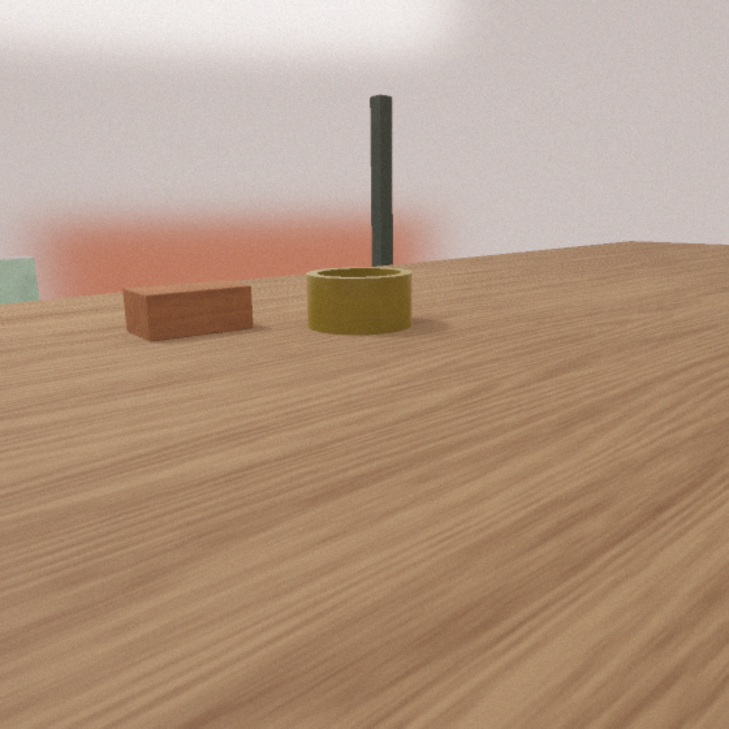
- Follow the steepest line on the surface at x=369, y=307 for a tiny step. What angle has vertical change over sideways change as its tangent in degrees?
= 90
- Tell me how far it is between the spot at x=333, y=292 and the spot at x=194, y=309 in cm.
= 11.9
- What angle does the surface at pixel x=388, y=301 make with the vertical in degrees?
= 0
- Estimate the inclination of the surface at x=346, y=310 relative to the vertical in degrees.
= 0
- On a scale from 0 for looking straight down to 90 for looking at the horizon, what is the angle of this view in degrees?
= 76
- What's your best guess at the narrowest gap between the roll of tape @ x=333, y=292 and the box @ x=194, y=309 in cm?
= 4.9
